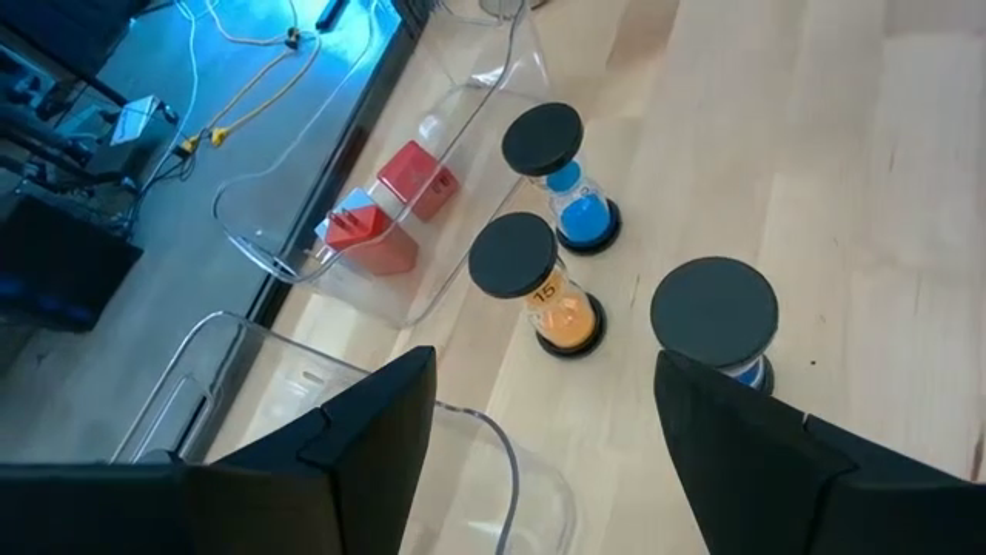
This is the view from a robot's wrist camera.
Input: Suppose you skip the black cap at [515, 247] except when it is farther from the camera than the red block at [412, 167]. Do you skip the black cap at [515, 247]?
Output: yes
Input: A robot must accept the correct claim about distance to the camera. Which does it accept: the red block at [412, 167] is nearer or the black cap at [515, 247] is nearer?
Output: the black cap is nearer
